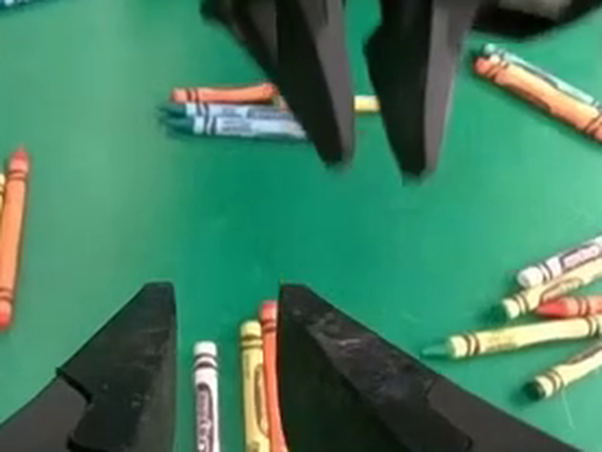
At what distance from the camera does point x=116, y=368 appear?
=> Roughly 7.4 centimetres from the viewpoint.
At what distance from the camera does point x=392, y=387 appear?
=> Roughly 7.6 centimetres from the viewpoint.
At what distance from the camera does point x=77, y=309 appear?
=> Roughly 27.5 centimetres from the viewpoint.
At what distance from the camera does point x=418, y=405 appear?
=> Roughly 7.3 centimetres from the viewpoint.
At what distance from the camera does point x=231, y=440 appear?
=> Roughly 26.3 centimetres from the viewpoint.
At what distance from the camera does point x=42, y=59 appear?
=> Roughly 34.9 centimetres from the viewpoint.
